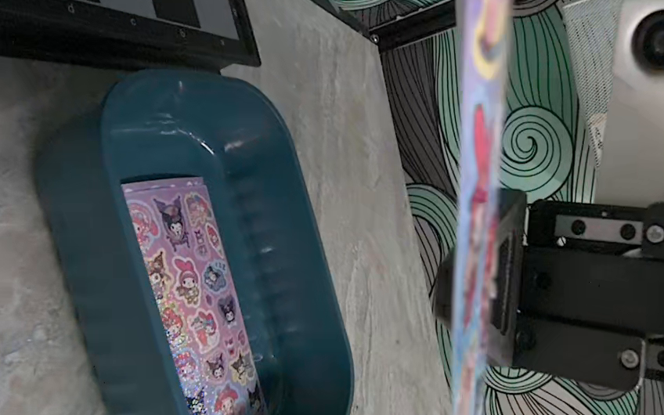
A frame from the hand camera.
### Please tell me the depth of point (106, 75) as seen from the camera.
37.9 cm.

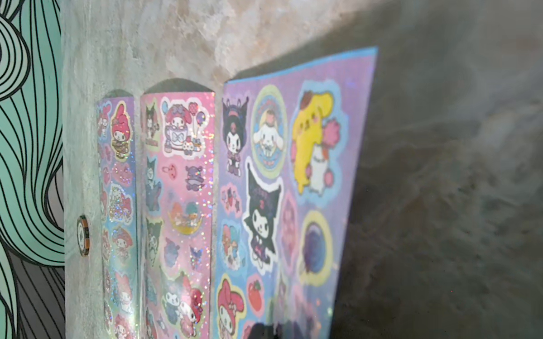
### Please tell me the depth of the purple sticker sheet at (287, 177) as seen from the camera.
8.6 cm.

